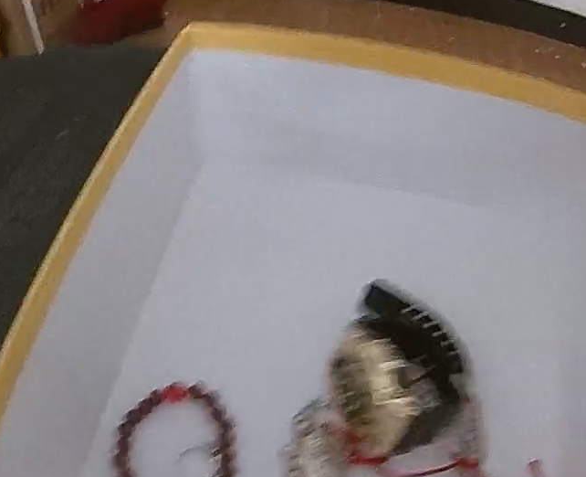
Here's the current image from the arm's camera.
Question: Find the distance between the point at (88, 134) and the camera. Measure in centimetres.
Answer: 40 cm.

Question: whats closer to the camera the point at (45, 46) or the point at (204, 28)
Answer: The point at (204, 28).

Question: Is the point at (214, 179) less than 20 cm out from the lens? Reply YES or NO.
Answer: NO.

